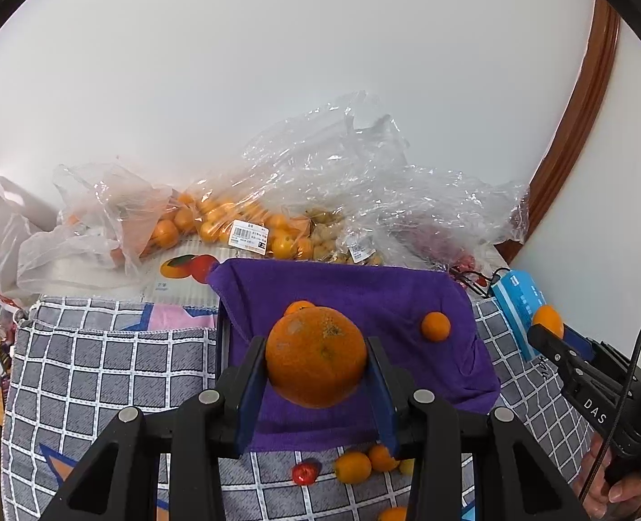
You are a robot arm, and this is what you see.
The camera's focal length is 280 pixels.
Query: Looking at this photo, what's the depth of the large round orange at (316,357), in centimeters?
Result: About 9.4cm
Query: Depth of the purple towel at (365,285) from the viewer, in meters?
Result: About 0.368m
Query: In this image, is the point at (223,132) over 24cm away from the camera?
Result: Yes
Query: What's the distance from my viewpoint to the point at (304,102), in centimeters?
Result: About 34.9cm
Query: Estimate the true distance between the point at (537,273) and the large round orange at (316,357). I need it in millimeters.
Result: About 718mm
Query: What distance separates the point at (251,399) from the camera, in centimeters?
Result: About 7.7cm
